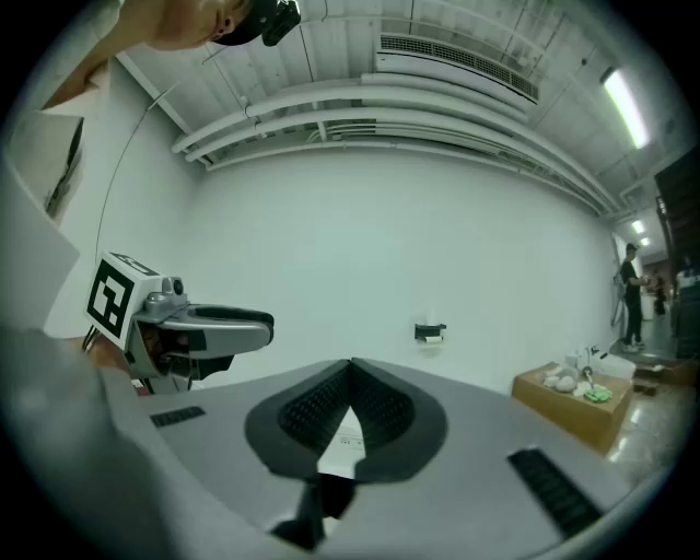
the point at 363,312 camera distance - 96 centimeters
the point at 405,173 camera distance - 110 centimeters
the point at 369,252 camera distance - 102 centimeters
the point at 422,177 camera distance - 109 centimeters
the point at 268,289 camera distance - 103 centimeters
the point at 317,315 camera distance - 98 centimeters
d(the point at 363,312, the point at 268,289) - 64 centimeters
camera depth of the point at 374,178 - 111 centimeters
